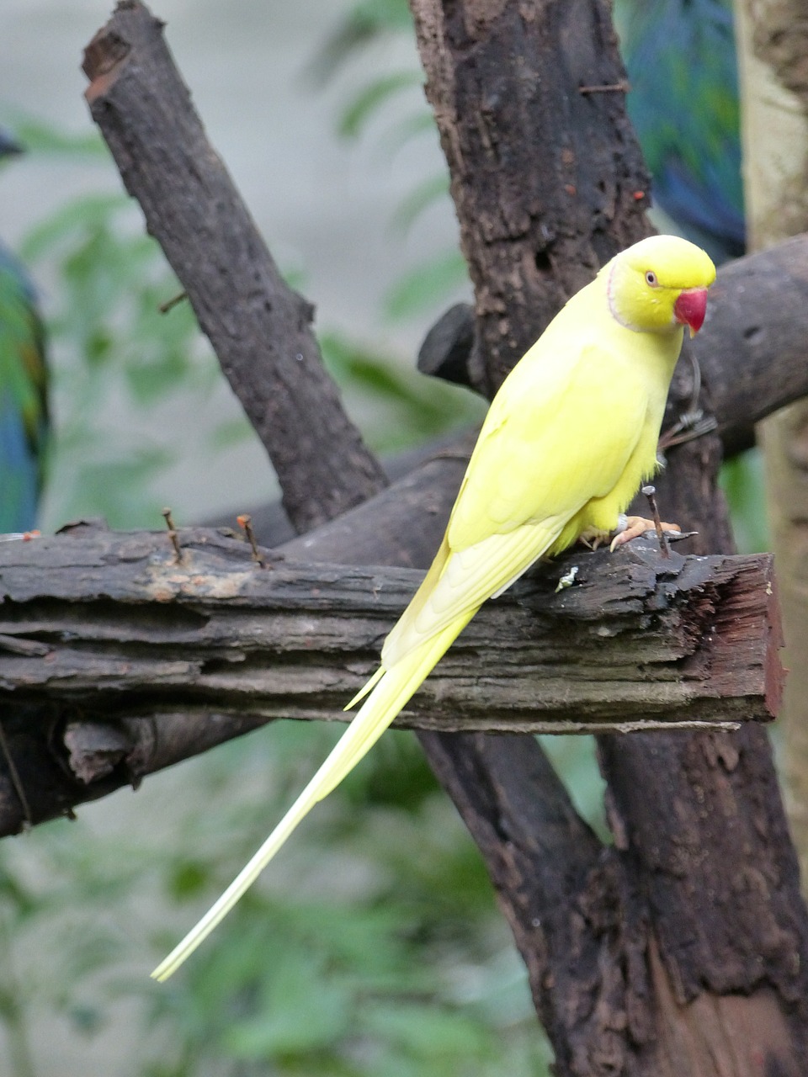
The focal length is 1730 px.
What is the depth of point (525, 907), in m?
0.863
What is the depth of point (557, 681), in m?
0.709
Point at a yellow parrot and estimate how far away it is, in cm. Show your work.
Location: (529, 489)
Endpoints: (162, 979), (696, 246)
Size in pixels = √((696 - 162)² + (979 - 246)²) = 907 px
Physical size ≈ 38.0 cm
Distance from the camera = focal length × physical size / size in pixels = 1730 × 38.0 / 907 = 72.5 cm
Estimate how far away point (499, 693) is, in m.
0.727
